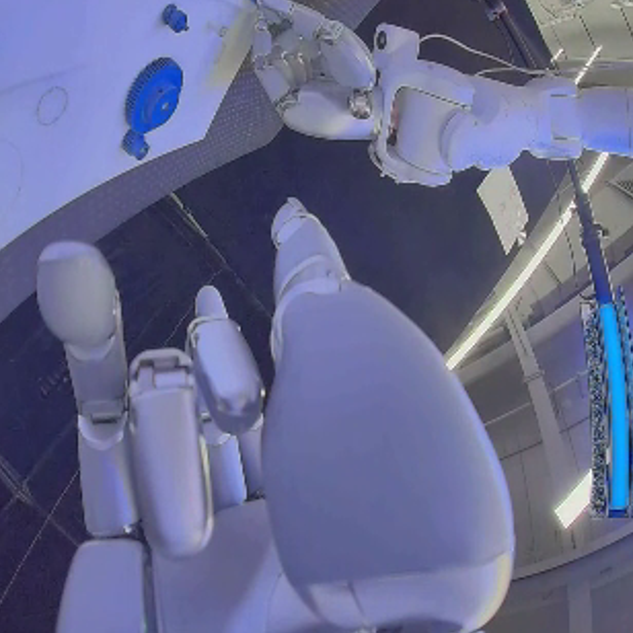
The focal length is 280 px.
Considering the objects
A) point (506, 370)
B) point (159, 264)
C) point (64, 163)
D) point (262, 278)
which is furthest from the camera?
point (506, 370)

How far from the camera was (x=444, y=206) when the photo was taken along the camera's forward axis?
1.028 m

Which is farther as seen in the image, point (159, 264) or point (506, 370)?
point (506, 370)

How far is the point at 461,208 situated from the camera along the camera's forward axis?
1.029m

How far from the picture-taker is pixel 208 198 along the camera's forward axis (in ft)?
3.216

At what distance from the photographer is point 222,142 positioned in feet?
1.493

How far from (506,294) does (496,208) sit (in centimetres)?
143.5

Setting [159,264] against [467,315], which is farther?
[467,315]

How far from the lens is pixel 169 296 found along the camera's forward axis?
84.5 cm

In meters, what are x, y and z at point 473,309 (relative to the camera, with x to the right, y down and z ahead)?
(0.738, -0.033, 1.190)

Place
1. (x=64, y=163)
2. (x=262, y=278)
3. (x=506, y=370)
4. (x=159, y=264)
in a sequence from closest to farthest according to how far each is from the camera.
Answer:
1. (x=64, y=163)
2. (x=159, y=264)
3. (x=262, y=278)
4. (x=506, y=370)

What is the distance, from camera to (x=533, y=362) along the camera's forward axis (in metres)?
2.077

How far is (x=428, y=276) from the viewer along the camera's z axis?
1.133 m

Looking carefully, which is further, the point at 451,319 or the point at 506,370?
the point at 506,370

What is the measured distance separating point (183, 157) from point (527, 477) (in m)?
3.528

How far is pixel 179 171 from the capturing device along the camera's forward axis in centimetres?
37.9

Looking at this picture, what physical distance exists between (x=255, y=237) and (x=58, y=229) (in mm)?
880

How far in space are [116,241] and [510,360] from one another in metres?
3.218

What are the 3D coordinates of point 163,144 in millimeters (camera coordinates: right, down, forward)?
(-182, -170, 280)

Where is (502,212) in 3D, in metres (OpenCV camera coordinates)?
(0.820, -0.369, 1.043)

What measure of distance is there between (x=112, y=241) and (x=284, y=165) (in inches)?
24.83

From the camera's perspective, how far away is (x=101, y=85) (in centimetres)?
13.7

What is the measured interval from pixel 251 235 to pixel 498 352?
9.009 feet
